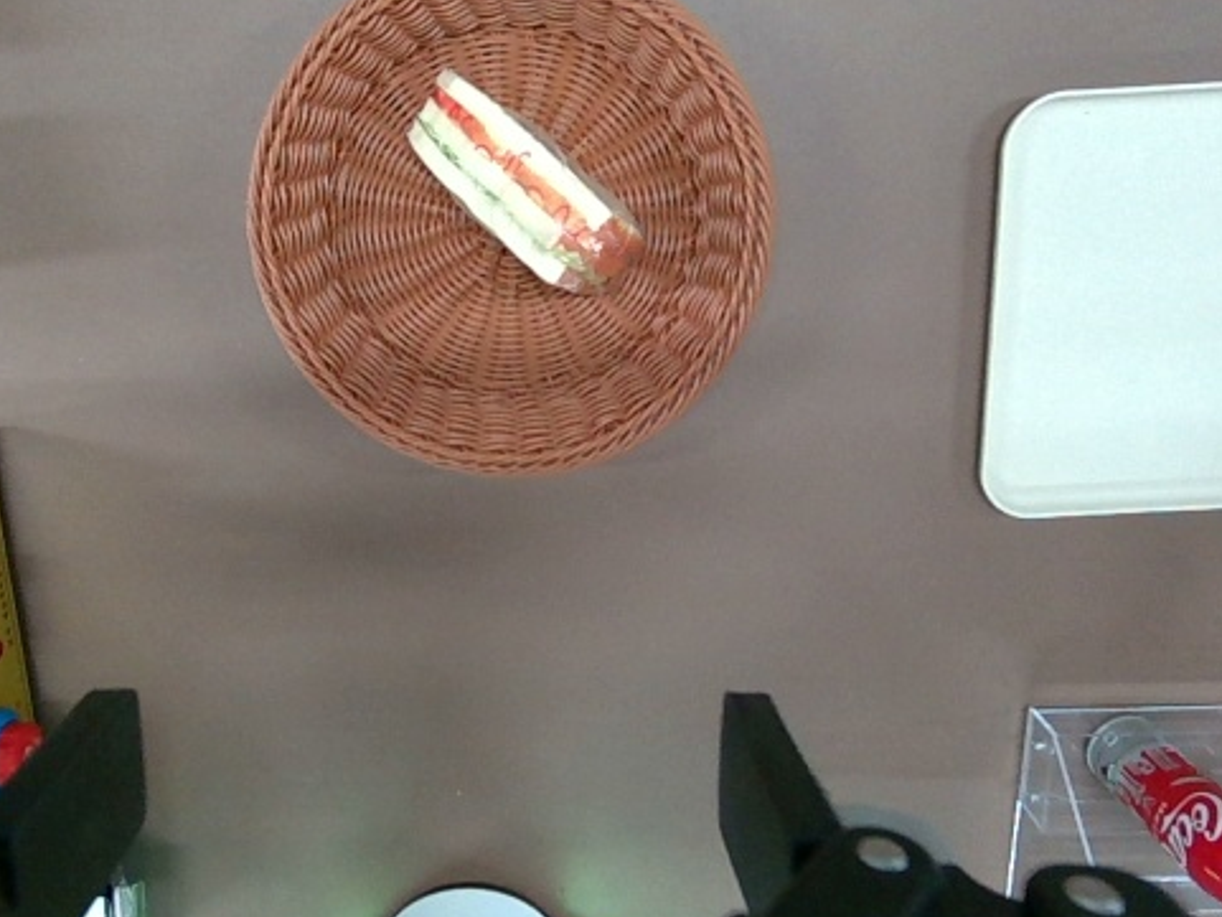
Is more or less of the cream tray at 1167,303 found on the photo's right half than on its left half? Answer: more
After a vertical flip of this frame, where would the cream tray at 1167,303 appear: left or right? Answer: right
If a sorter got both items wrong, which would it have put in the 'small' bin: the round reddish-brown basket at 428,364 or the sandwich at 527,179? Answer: the round reddish-brown basket
